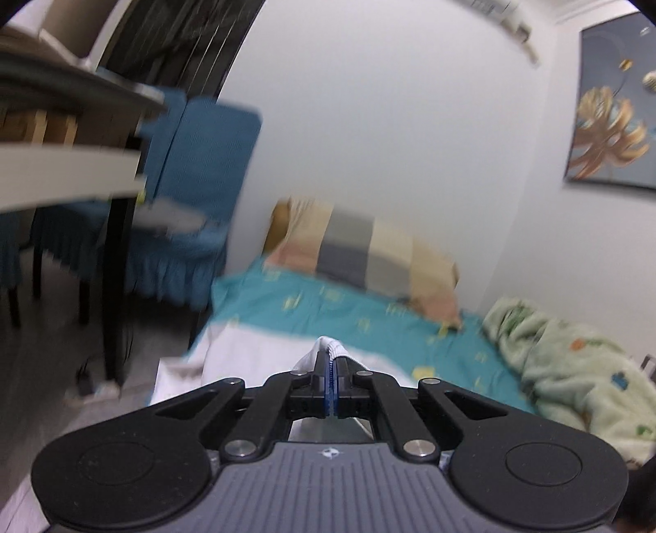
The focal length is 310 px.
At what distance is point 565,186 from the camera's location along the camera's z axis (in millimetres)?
1039

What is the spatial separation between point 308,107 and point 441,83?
0.66 m

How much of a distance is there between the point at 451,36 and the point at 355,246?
124.4cm

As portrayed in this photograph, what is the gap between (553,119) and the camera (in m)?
1.12

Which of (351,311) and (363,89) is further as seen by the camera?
(363,89)

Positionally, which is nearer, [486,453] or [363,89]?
[486,453]

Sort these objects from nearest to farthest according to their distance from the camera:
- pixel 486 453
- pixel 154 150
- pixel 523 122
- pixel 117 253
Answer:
pixel 486 453
pixel 117 253
pixel 154 150
pixel 523 122

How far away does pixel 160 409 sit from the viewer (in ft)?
0.23

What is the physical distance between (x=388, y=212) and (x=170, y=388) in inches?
47.94

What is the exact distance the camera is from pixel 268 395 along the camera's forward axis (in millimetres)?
88

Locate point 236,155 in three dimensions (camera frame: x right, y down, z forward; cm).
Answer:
(-40.7, -56.9, 120.7)

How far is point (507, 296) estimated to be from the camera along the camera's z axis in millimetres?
1320

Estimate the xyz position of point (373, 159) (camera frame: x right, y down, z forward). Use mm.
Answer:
(192, -562, 1279)

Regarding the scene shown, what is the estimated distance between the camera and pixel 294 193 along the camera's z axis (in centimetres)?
130.6

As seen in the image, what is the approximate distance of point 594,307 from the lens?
79.2cm

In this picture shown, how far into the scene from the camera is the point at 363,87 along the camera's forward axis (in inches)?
46.20

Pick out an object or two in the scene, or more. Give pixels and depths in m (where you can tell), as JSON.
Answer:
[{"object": "pale green blanket", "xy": [574, 369], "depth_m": 0.497}, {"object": "plaid pillow", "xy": [369, 254], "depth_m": 1.092}, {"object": "dark table", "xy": [74, 156]}, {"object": "blue covered chair", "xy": [197, 197], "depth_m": 1.200}, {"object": "teal bedsheet", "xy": [369, 316], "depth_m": 0.820}, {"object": "white T-shirt", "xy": [263, 353], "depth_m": 0.446}]

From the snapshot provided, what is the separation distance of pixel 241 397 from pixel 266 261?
3.015 ft
